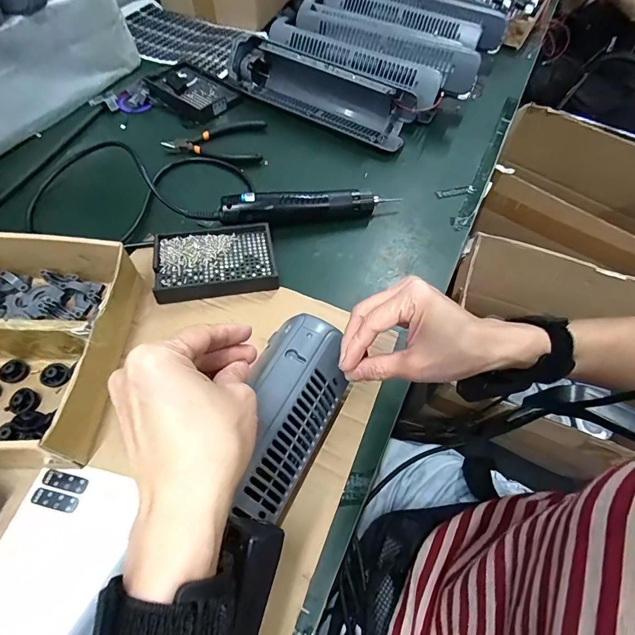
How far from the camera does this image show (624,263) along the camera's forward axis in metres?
0.814

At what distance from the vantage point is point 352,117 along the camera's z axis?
0.603 m

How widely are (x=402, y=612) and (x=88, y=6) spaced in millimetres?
863

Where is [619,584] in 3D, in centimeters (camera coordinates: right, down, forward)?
(13.7, 12.1, 17.2)

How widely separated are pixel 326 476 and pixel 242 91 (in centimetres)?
60.4

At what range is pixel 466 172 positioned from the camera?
1.851 ft

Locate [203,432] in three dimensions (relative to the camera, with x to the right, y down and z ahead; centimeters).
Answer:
(-5.4, 5.4, 17.9)

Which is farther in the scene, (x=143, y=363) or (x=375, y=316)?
(x=375, y=316)

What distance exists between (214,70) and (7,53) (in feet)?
0.973

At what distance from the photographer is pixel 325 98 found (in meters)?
0.605

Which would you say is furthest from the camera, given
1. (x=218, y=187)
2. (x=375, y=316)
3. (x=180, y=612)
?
(x=218, y=187)

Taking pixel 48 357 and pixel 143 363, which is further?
pixel 48 357

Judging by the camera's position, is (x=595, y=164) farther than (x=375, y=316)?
Yes

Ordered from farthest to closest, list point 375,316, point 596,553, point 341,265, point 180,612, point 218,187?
point 218,187 > point 341,265 > point 375,316 > point 596,553 > point 180,612

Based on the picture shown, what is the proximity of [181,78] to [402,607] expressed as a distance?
770mm

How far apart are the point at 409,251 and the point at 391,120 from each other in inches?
9.33

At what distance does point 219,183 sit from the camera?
0.530 metres

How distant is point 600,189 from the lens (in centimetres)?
106.5

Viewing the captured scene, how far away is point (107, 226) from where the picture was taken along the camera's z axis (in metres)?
0.619

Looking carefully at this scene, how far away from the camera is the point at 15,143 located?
1.777ft

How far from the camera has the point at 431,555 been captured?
1.250 ft

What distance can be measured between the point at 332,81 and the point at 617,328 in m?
0.497

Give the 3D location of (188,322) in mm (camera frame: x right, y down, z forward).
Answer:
(-140, 5, 411)
